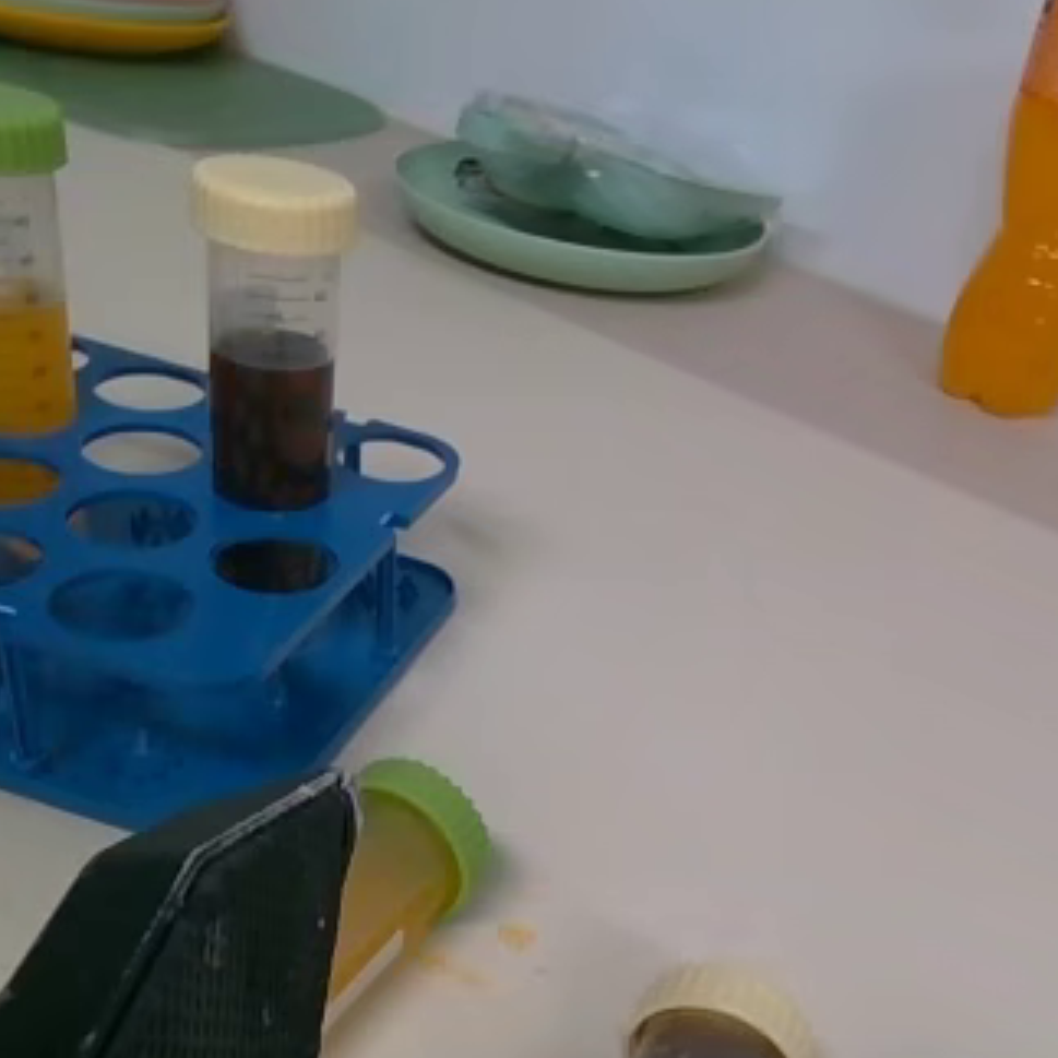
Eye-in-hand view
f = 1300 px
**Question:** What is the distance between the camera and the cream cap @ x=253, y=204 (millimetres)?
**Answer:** 266 mm

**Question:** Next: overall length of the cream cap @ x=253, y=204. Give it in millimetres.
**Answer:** 35 mm

